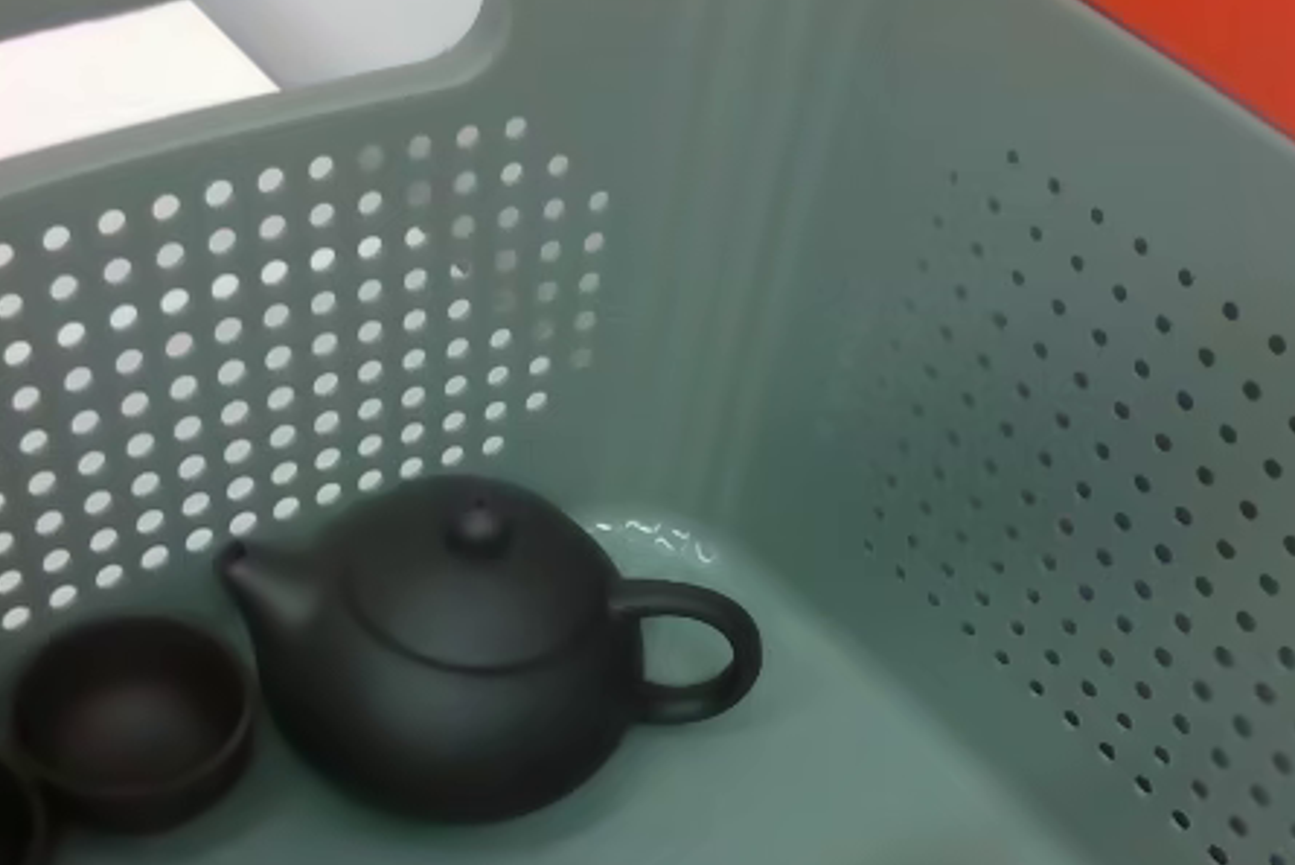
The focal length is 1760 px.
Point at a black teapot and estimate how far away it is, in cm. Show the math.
Location: (475, 677)
Opposite edges: (276, 712), (666, 583)
Apparent span = sqrt((666 - 276)^2 + (712 - 583)^2) = 411 px
Real span: about 8.7 cm
Depth = focal length * real span / apparent span = 1760 * 8.7 / 411 = 37.3 cm
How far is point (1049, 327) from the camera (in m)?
0.33
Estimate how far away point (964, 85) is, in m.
0.32
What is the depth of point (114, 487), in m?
0.35
